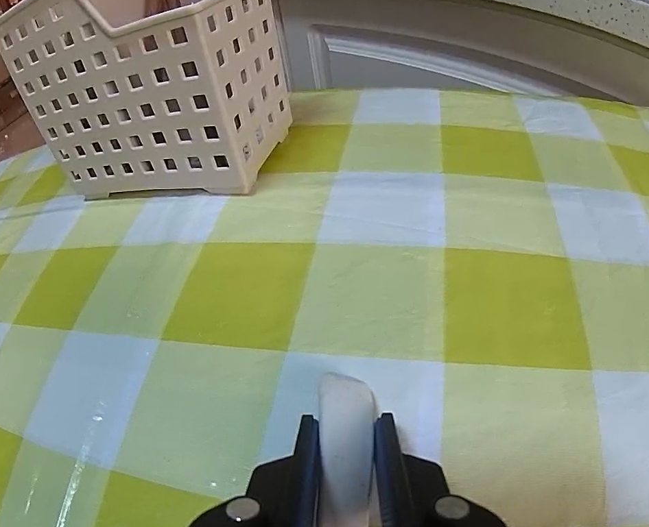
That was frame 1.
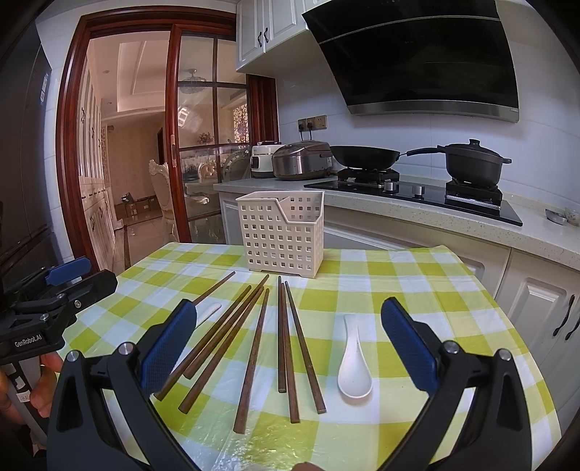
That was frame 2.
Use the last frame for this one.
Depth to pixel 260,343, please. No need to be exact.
About 259 millimetres.

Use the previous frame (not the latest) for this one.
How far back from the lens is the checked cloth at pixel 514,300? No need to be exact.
Approximately 152 millimetres.

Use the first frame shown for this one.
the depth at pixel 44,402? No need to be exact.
150 millimetres.

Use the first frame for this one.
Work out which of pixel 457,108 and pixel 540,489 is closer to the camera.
The closer one is pixel 540,489.

